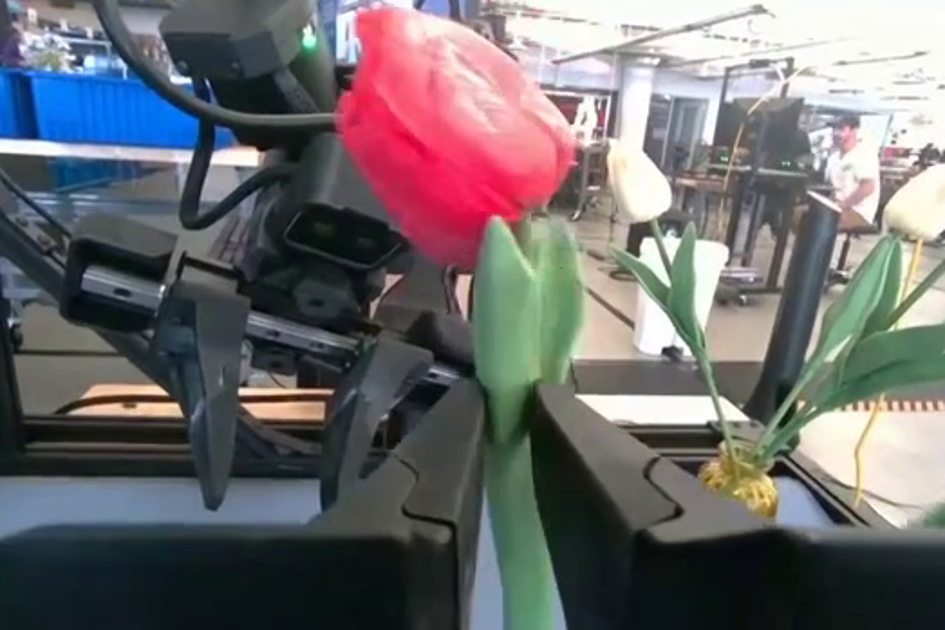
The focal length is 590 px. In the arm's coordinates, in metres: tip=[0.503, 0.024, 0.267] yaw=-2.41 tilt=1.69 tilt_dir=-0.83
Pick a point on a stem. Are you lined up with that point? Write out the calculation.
Stem: pixel (924, 286)
Where the gripper would land, going straight down: (510, 409)
Offset right in the image ≈ 0.233 m
Offset up in the image ≈ 0.198 m
Image right, in the arm's axes = (cos(yaw), sin(yaw)) = (cos(-2.41), sin(-2.41)) = (-0.744, -0.668)
Image up, in the arm's axes = (-sin(yaw), cos(yaw)) = (0.668, -0.744)
Move = offset right × image right + offset up × image up = 0.233 × (-0.744, -0.668) + 0.198 × (0.668, -0.744) = (-0.041, -0.303) m
Target = tip + move = (0.503, 0.024) + (-0.041, -0.303) = (0.462, -0.279) m
Distance to move = √((-0.041)² + (-0.303)²) = 0.306 m
Lined up (within 0.02 m)? 0.306 ≥ 0.02, so no
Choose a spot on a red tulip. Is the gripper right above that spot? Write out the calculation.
Red tulip: pixel (454, 130)
Where the gripper would land, going straight down: (510, 409)
Offset right in the image ≈ -0.013 m
Offset up in the image ≈ 0.006 m
Image right, in the arm's axes = (cos(yaw), sin(yaw)) = (cos(-2.41), sin(-2.41)) = (-0.744, -0.668)
Image up, in the arm's axes = (-sin(yaw), cos(yaw)) = (0.668, -0.744)
Move = offset right × image right + offset up × image up = -0.013 × (-0.744, -0.668) + 0.006 × (0.668, -0.744) = (0.014, 0.004) m
Target = tip + move = (0.503, 0.024) + (0.014, 0.004) = (0.517, 0.028) m
Distance to move = √(0.014² + 0.004²) = 0.015 m
Lined up (within 0.02 m)? 0.015 < 0.02, so yes
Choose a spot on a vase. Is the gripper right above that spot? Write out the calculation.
Vase: pixel (736, 477)
Where the gripper would land, going straight down: (510, 409)
Offset right in the image ≈ 0.190 m
Offset up in the image ≈ 0.264 m (as if seen from straight overhead; perspective puts the point's pixel below the landing spot)
Image right, in the arm's axes = (cos(yaw), sin(yaw)) = (cos(-2.41), sin(-2.41)) = (-0.744, -0.668)
Image up, in the arm's axes = (-sin(yaw), cos(yaw)) = (0.668, -0.744)
Move = offset right × image right + offset up × image up = 0.190 × (-0.744, -0.668) + 0.264 × (0.668, -0.744) = (0.035, -0.323) m
Target = tip + move = (0.503, 0.024) + (0.035, -0.323) = (0.538, -0.299) m
Distance to move = √(0.035² + (-0.323)²) = 0.325 m
Lined up (within 0.02 m)? 0.325 ≥ 0.02, so no
